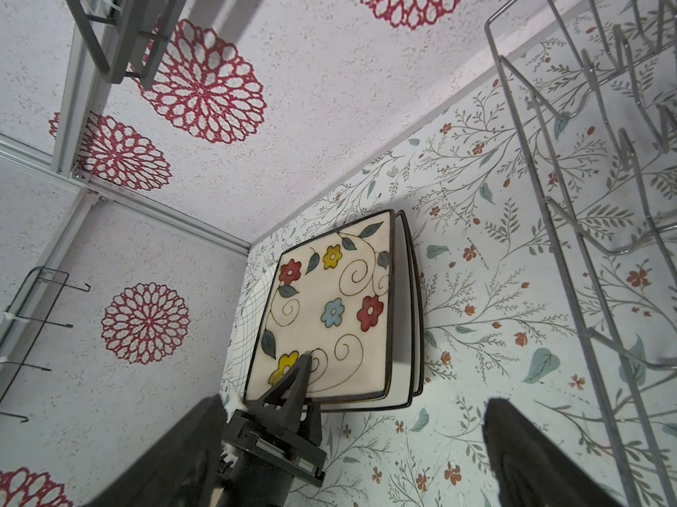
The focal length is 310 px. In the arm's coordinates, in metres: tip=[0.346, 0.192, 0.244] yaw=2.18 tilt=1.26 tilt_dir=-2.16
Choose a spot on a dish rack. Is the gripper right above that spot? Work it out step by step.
Dish rack: at (664, 32)
Spot straight below the gripper: (588, 449)
Offset right in the image ≈ 0.181 m
Offset up in the image ≈ 0.292 m
Image right, in the arm's axes = (cos(yaw), sin(yaw)) = (cos(2.18), sin(2.18)) = (-0.572, 0.820)
Image up, in the arm's axes = (-sin(yaw), cos(yaw)) = (-0.820, -0.572)
Move = offset right × image right + offset up × image up = 0.181 × (-0.572, 0.820) + 0.292 × (-0.820, -0.572) = (-0.343, -0.019) m
New position = tip + move = (0.346, 0.192) + (-0.343, -0.019) = (0.003, 0.173) m
Distance to move = √((-0.343)² + (-0.019)²) = 0.344 m
Lined up (within 0.02 m)? 0.344 ≥ 0.02, so no
